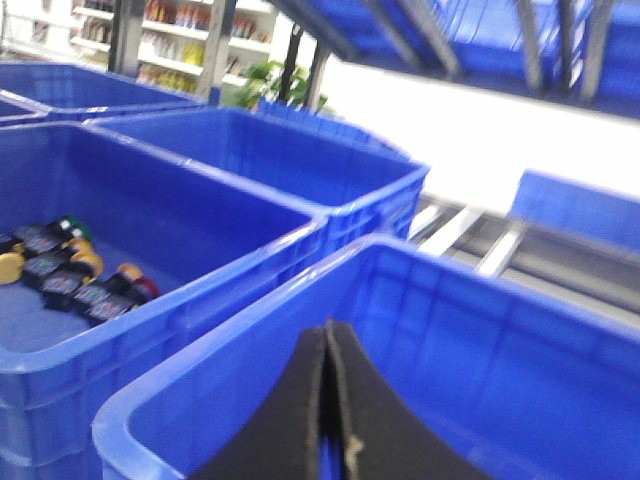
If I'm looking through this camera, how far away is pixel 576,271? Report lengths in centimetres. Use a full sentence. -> Relative to the camera, pixel 576,271 sits at a depth of 102.5cm.
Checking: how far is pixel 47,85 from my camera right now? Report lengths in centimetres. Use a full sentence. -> Pixel 47,85 lies at roughly 108.6cm from the camera.
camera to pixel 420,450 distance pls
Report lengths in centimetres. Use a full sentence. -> Pixel 420,450 sits 6.7cm from the camera.
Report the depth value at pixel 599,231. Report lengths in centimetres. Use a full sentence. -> Pixel 599,231 has a depth from the camera of 133.9cm.
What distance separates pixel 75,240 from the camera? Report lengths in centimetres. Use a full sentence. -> Looking through the camera, pixel 75,240 is about 63.1cm away.
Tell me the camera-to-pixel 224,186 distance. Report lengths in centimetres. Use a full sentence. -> The range from the camera to pixel 224,186 is 55.2cm.
